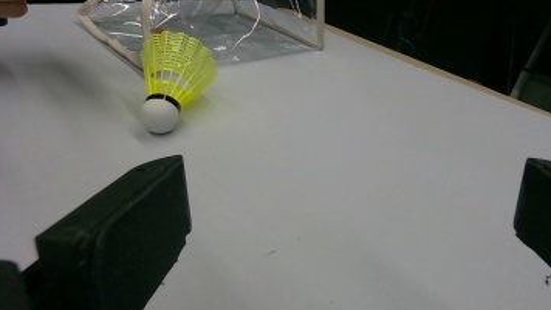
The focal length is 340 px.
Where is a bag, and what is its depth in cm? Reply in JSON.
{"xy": [246, 6], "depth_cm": 49.5}
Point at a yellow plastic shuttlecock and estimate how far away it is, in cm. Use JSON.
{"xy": [178, 62], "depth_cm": 27.5}
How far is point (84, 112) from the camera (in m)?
0.271
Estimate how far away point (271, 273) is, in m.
0.174
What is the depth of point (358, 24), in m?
1.727
